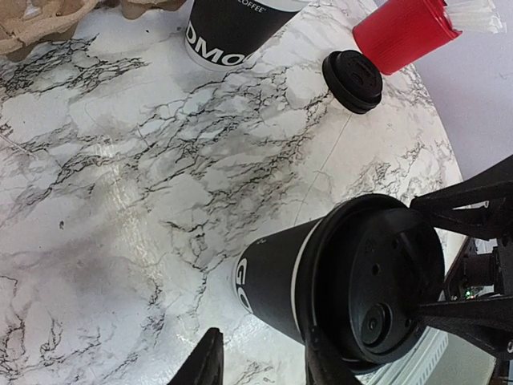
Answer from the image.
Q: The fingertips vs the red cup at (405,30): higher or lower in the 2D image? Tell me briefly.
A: The fingertips are lower in the 2D image.
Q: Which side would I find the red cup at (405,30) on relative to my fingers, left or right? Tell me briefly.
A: Right, no doubt.
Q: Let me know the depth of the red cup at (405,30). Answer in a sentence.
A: The camera is 0.302 m from the red cup at (405,30).
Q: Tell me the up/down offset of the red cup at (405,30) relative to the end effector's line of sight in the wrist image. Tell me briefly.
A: 0.182 m up in the wrist view.
